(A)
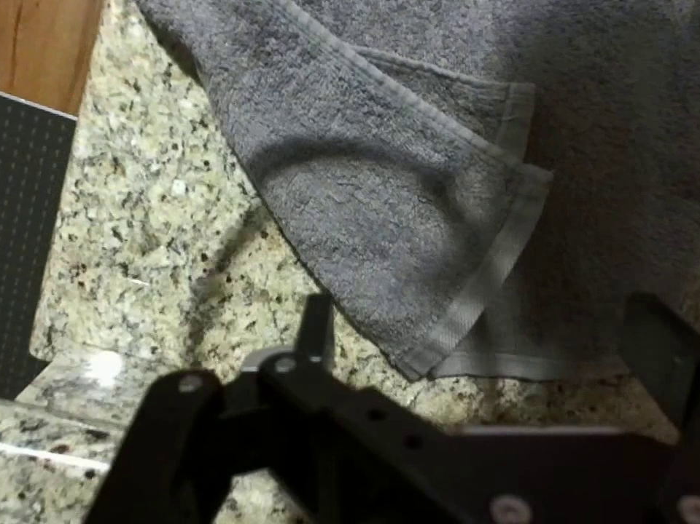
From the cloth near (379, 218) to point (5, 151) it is 115 cm.
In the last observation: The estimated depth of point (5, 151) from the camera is 116 cm.
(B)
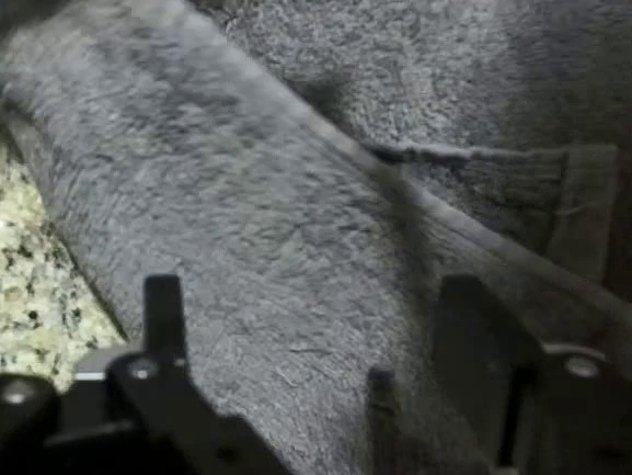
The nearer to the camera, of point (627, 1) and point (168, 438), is point (168, 438).
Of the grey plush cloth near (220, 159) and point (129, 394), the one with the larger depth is the grey plush cloth near (220, 159).
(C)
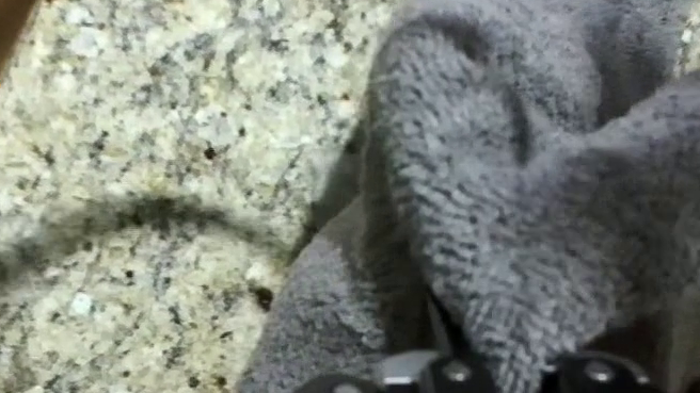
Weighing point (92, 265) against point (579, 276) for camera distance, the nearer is point (579, 276).
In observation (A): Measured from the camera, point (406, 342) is 32 cm away.
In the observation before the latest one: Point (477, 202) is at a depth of 27 cm.
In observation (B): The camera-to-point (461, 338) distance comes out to 17 cm.
